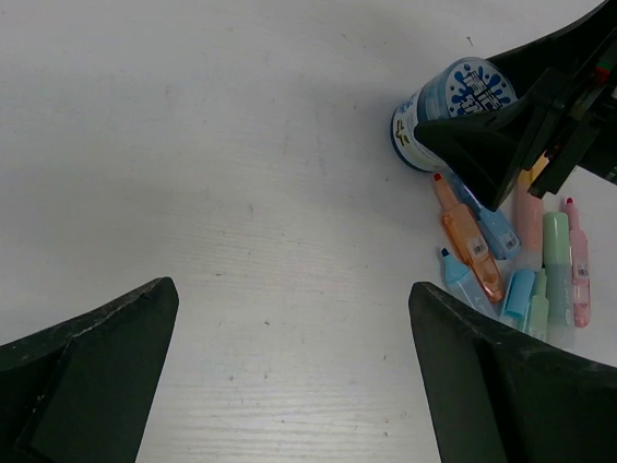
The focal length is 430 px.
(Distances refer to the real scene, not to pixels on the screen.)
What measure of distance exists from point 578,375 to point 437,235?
11.40 inches

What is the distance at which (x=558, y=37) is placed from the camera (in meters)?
0.26

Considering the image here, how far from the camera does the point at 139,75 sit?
0.953ft

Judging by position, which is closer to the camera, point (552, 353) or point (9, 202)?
point (552, 353)

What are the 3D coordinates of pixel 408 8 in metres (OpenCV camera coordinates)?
(0.087, -0.193, 0.374)

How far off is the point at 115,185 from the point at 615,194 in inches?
17.89

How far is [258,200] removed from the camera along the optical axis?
11.99 inches

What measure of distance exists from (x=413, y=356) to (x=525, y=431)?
0.27m

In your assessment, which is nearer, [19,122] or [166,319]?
[166,319]

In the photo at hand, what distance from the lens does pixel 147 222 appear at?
0.28 m

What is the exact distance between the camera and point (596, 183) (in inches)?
16.44

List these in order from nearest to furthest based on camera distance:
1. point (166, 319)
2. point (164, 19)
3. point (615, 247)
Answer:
point (166, 319) → point (164, 19) → point (615, 247)

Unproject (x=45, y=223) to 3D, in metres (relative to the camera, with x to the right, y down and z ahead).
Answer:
(-0.161, -0.005, 0.259)

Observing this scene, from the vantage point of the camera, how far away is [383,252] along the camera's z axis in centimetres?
33.1

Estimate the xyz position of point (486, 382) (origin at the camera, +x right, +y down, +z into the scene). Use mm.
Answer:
(36, 31, 86)

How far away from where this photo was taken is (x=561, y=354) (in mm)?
84

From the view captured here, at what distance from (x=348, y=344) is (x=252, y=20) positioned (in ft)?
0.83

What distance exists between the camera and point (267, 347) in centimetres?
29.1

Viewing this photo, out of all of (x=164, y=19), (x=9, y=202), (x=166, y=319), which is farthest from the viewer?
(x=164, y=19)

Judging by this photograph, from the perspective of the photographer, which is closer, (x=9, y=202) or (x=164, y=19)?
(x=9, y=202)

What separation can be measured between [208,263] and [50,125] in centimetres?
13.1

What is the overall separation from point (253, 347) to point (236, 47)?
8.51 inches

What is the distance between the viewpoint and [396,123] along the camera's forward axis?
13.12 inches
